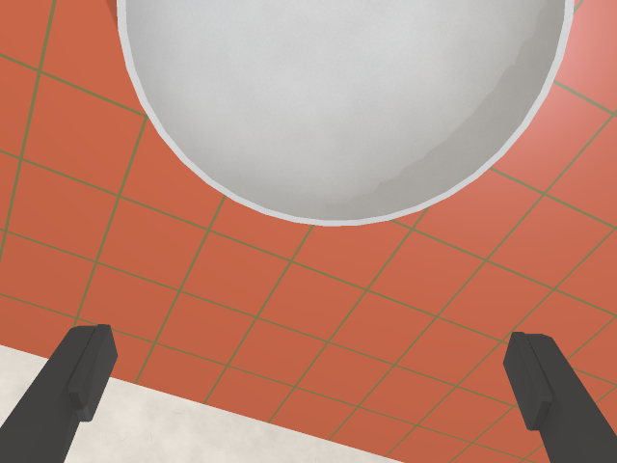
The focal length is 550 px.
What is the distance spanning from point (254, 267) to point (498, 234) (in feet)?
0.45

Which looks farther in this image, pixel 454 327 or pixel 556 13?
pixel 454 327

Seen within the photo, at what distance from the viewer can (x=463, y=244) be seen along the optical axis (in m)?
0.30

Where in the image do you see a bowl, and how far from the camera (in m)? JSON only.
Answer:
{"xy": [341, 95], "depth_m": 0.250}

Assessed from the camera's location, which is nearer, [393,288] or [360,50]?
[360,50]

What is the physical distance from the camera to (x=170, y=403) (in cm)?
64.8

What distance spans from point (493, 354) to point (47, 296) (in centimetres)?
27.9

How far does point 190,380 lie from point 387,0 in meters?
0.27

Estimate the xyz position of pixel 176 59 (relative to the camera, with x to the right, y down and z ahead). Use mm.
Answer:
(-52, -68, 219)

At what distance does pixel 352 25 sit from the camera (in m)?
0.23

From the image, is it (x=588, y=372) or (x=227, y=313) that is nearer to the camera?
(x=227, y=313)

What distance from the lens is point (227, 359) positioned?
0.36m

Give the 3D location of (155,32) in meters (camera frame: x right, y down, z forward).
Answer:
(-0.057, -0.075, 0.207)

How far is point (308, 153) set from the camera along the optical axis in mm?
252

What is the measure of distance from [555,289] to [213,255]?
200 millimetres

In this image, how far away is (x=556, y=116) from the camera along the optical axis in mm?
261

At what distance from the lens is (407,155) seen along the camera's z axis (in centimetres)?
24.7

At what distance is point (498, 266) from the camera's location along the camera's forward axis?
1.032 ft
